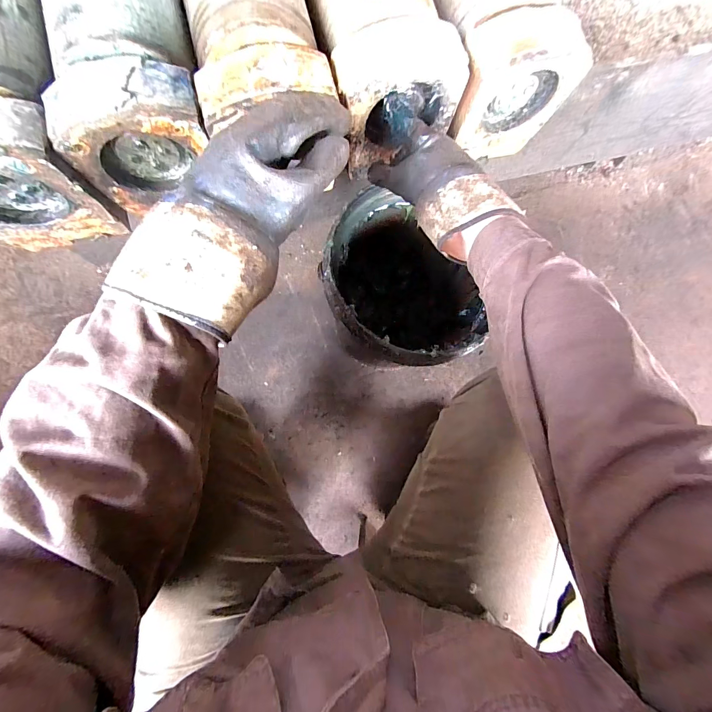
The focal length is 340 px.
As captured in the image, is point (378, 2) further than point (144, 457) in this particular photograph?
Yes

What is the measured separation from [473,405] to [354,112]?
38.5 centimetres

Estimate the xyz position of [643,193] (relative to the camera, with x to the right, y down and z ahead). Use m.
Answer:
(0.821, -0.465, 0.971)

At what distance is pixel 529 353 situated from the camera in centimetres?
30.4

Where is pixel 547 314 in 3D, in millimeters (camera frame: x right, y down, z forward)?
(165, -35, 292)

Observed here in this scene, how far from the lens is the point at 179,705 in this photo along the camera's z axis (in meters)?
0.195

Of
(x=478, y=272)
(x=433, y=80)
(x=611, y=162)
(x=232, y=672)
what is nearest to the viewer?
(x=232, y=672)

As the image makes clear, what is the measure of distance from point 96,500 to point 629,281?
3.960 feet

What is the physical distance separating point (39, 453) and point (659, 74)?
41.97 inches

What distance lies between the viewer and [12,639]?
0.600 feet

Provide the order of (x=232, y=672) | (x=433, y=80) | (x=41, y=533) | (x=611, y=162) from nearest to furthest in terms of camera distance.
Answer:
(x=41, y=533)
(x=232, y=672)
(x=433, y=80)
(x=611, y=162)

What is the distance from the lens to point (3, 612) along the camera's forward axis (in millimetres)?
186

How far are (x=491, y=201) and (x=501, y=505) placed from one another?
313 mm

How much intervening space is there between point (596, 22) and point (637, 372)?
3.297 ft

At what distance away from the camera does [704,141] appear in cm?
101.2

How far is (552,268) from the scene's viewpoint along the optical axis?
30.2 centimetres

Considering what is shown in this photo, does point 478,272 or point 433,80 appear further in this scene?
point 433,80

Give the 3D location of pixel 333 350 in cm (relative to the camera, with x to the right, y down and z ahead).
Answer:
(-5.5, -1.3, 83.0)

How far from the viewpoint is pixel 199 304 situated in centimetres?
22.1

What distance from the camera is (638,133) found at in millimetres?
820

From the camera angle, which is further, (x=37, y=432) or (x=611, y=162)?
(x=611, y=162)

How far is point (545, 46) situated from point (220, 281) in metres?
0.481

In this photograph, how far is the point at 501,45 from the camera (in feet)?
1.362
